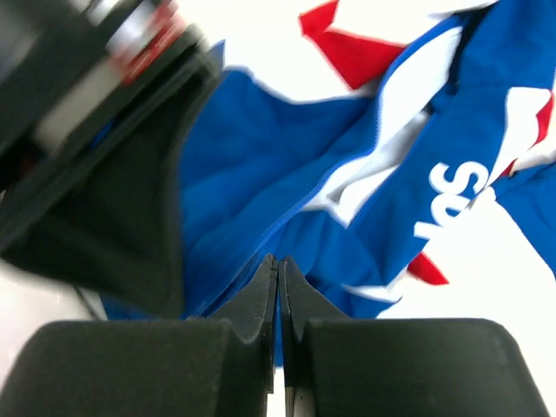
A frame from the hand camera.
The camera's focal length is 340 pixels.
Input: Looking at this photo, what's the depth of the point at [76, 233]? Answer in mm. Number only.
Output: 126
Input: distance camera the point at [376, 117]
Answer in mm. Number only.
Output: 263
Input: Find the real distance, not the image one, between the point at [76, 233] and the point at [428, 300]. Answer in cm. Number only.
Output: 29
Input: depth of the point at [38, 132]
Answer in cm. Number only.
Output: 9
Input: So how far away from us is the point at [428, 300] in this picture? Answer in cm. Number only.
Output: 31
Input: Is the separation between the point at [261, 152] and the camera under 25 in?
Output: Yes.
